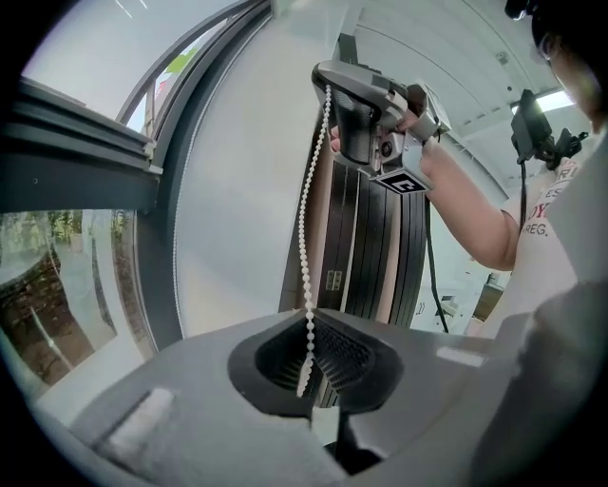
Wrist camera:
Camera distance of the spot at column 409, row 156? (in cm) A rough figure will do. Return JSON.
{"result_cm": 12}
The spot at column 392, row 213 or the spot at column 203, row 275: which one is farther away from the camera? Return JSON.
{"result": "spot at column 392, row 213"}
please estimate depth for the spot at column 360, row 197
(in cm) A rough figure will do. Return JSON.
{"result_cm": 43}
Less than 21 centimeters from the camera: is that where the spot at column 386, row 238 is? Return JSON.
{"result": false}
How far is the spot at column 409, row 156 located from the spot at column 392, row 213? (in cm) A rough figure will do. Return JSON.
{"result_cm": 38}
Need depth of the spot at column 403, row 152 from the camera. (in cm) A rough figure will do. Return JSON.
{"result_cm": 12}
